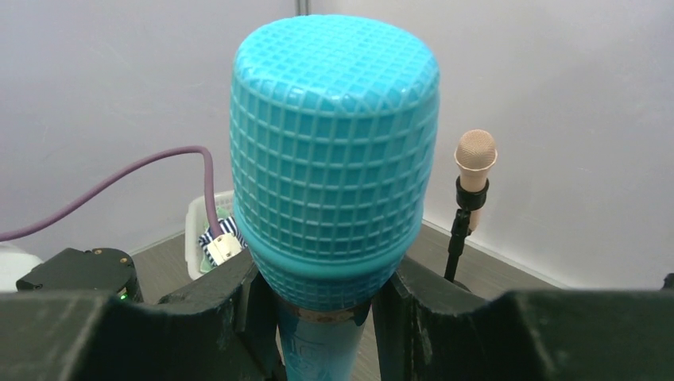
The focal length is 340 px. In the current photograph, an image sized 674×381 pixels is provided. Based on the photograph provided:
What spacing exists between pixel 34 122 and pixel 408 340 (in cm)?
76.1

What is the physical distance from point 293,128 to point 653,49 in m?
0.62

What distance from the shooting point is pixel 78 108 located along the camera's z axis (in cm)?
62.4

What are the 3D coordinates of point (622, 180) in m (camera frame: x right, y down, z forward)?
(0.452, -0.022, 0.529)

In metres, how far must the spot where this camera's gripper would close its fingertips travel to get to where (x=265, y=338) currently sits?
0.06

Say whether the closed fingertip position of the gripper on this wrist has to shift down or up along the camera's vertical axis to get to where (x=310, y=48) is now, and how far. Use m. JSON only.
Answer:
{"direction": "up", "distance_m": 0.043}

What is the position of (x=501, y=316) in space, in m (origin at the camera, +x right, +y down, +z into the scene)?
(0.018, 0.013, 0.036)

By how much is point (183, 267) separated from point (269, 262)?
0.68 metres

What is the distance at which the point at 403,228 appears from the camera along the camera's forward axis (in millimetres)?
67

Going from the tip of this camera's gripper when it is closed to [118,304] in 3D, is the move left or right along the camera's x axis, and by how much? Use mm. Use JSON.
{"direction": "left", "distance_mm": 21}

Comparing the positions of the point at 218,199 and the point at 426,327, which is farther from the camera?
the point at 218,199

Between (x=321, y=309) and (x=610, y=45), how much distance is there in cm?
61.6

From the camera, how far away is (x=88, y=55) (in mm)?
605

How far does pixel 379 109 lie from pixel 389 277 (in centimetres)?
5.4

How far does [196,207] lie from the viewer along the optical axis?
67.5cm

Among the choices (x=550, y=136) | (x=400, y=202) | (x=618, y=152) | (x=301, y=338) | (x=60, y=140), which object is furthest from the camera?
(x=60, y=140)

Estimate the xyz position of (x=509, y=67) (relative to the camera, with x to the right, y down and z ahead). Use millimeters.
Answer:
(305, -220, 590)

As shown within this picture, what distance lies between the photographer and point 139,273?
26.04 inches

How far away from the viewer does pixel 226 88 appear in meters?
0.81

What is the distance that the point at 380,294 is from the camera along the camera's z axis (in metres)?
0.10

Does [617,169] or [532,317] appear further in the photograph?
[617,169]

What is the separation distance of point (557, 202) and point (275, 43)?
2.254ft

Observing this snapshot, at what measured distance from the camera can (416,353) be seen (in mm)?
58

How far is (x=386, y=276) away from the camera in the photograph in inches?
3.45

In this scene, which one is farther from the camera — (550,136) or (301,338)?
(550,136)

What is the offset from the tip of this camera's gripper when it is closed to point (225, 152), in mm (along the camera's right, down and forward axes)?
(-269, -127, 721)

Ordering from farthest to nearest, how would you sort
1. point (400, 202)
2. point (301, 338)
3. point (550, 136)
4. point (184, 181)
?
point (184, 181) → point (550, 136) → point (301, 338) → point (400, 202)
